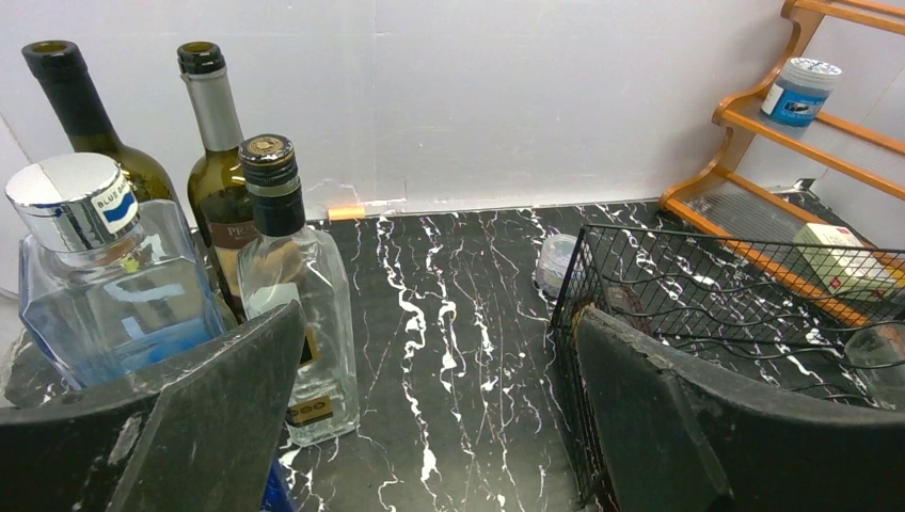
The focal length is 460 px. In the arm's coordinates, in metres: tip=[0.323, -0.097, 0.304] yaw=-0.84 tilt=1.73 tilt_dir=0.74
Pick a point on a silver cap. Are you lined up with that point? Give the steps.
Silver cap: pixel (70, 196)
Where the gripper would land if lowered straight down: below the image
Offset right in the image ≈ -0.126 m
Offset up in the image ≈ 0.029 m
Image right, in the arm's axes = (cos(yaw), sin(yaw)) = (cos(-0.84), sin(-0.84)) = (0.667, -0.745)
Image up, in the arm's axes = (-sin(yaw), cos(yaw)) = (0.745, 0.667)
Move = offset right * image right + offset up * image up = -0.126 * (0.667, -0.745) + 0.029 * (0.745, 0.667) = (-0.062, 0.113) m
Goal = tip + move = (0.323, -0.097) + (-0.062, 0.113) = (0.261, 0.016) m
Length of the move = sqrt((-0.062)^2 + 0.113^2) = 0.129 m
Lined up (within 0.02 m)? 0.129 >= 0.02, so no
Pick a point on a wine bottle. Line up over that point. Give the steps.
Wine bottle: pixel (54, 61)
Where the gripper would land if lowered straight down: below the image
Offset right in the image ≈ -0.240 m
Offset up in the image ≈ 0.195 m
Image right, in the arm's axes = (cos(yaw), sin(yaw)) = (cos(-0.84), sin(-0.84)) = (0.667, -0.745)
Image up, in the arm's axes = (-sin(yaw), cos(yaw)) = (0.745, 0.667)
Move = offset right * image right + offset up * image up = -0.240 * (0.667, -0.745) + 0.195 * (0.745, 0.667) = (-0.015, 0.309) m
Goal = tip + move = (0.323, -0.097) + (-0.015, 0.309) = (0.308, 0.212) m
Length of the move = sqrt((-0.015)^2 + 0.309^2) = 0.309 m
Lined up before the move (within 0.02 m)? 0.309 >= 0.02, so no
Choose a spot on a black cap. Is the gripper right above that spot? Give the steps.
Black cap: pixel (199, 53)
Where the gripper would land if lowered straight down: below the image
Offset right in the image ≈ -0.158 m
Offset up in the image ≈ 0.214 m
Image right, in the arm's axes = (cos(yaw), sin(yaw)) = (cos(-0.84), sin(-0.84)) = (0.667, -0.745)
Image up, in the arm's axes = (-sin(yaw), cos(yaw)) = (0.745, 0.667)
Move = offset right * image right + offset up * image up = -0.158 * (0.667, -0.745) + 0.214 * (0.745, 0.667) = (0.054, 0.260) m
Goal = tip + move = (0.323, -0.097) + (0.054, 0.260) = (0.377, 0.163) m
Length of the move = sqrt(0.054^2 + 0.260^2) = 0.266 m
Lined up (within 0.02 m)? 0.266 >= 0.02, so no
